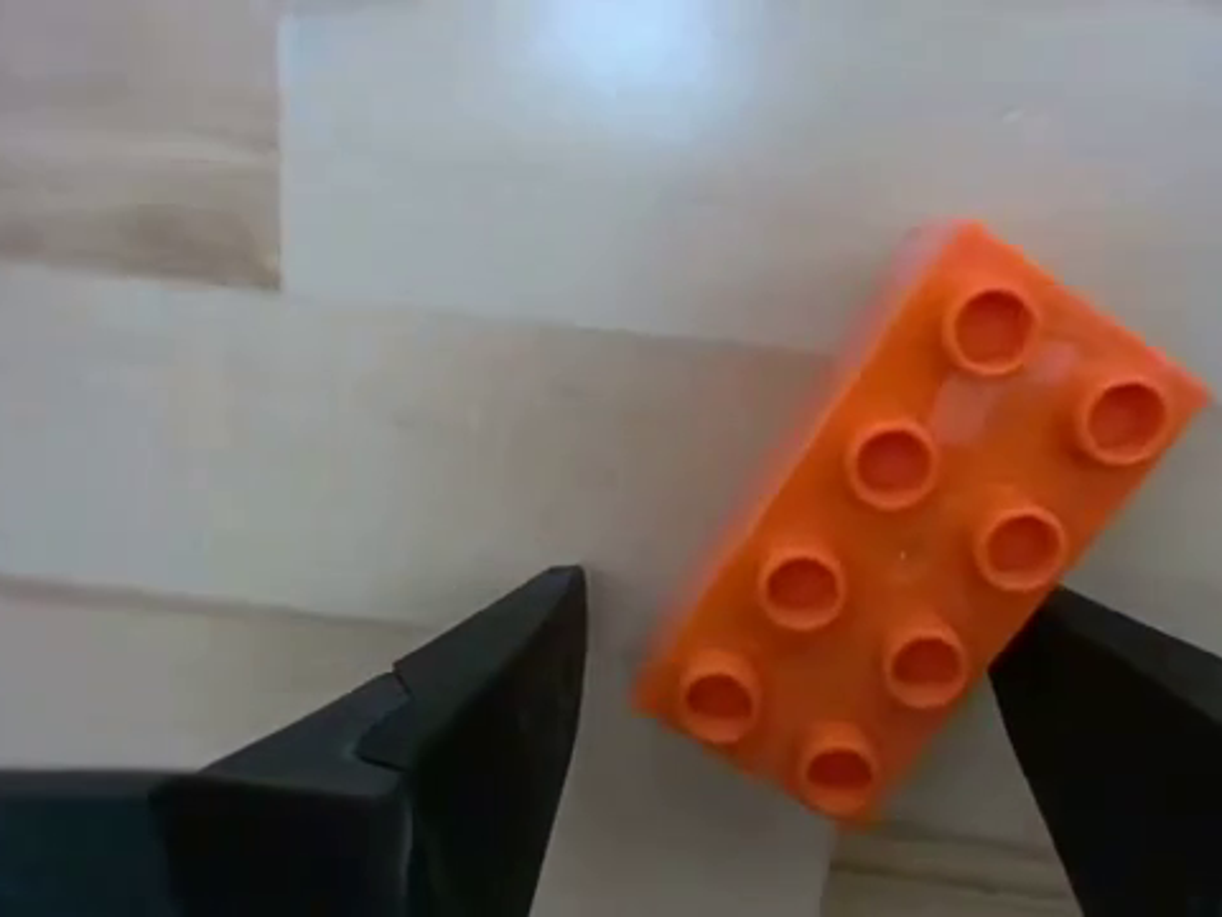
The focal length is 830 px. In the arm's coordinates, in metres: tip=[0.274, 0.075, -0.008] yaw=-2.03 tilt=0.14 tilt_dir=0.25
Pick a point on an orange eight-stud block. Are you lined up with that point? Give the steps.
Orange eight-stud block: pixel (917, 520)
Going straight down, the gripper lands at: (785, 605)
Error right in the picture ≈ 0.012 m
Error up in the picture ≈ 0.019 m
Picture right, in the arm's axes = (cos(yaw), sin(yaw)) = (cos(-2.03), sin(-2.03)) = (-0.443, -0.896)
Picture up, in the arm's axes = (-sin(yaw), cos(yaw)) = (0.896, -0.443)
Move = error right · picture right + error up · picture up = 0.012 · (-0.443, -0.896) + 0.019 · (0.896, -0.443) = (0.012, -0.019) m
Goal = tip + move = (0.274, 0.075) + (0.012, -0.019) = (0.286, 0.056) m
Length of the move = √(0.012² + (-0.019)²) = 0.022 m
Lined up (within 0.02 m)? 0.022 ≥ 0.02, so no
